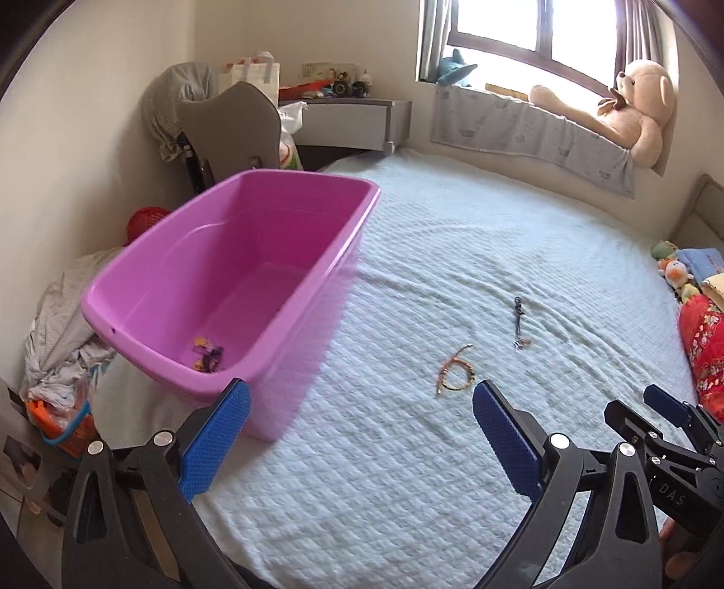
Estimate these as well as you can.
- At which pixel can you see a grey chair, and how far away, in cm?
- (235, 132), 69.6 cm
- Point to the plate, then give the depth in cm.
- I can't see the plate here.
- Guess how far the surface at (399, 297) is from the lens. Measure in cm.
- 47.2 cm
